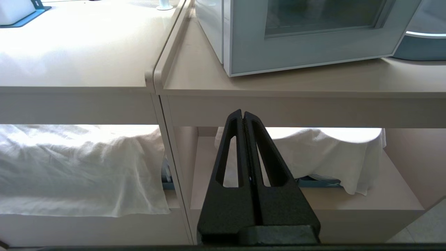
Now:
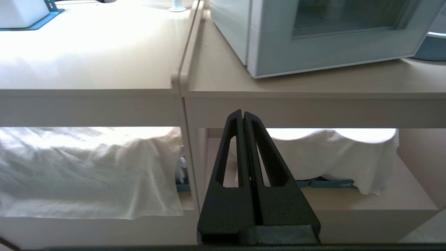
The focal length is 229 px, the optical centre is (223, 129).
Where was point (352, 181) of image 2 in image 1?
[339, 181]
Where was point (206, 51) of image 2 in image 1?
[187, 49]
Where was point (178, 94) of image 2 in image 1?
[154, 92]
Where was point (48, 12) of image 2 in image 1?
[34, 9]
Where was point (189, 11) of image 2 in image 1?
[174, 9]
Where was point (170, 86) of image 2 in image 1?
[144, 84]
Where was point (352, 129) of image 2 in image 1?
[338, 129]
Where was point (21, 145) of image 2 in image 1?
[7, 143]
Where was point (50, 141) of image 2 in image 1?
[36, 138]
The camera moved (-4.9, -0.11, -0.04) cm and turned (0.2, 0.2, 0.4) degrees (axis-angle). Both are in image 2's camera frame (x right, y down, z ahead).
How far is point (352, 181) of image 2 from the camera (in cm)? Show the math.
Match in image 1: (339, 181)
Lens distortion: small
With the camera's turn undone = (339, 181) rotated by (-0.2, -0.2, -0.4) degrees = (338, 181)
Disparity in x = 338 - 352 = -14 px
Pixels from centre = 338 - 223 = 115 px
Depth = (focal length * move right - pixels from centre * move ahead) / disparity = (229 * (-4.9) - 115 * (-0.04)) / (-14) = (-1122.1 - (-4.6)) / (-14) = -1117.5 / (-14) = 79.8 cm
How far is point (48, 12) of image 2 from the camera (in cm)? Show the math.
Match in image 1: (34, 9)
Lens distortion: small
With the camera's turn undone = (34, 9) rotated by (-0.2, -0.2, -0.4) degrees = (32, 11)
Disparity in x = 32 - 48 = -16 px
Pixels from centre = 32 - 223 = -191 px
Depth = (focal length * move right - pixels from centre * move ahead) / disparity = (229 * (-4.9) - (-191) * (-0.04)) / (-16) = (-1122.1 - 7.64) / (-16) = -1129.74 / (-16) = 70.6 cm
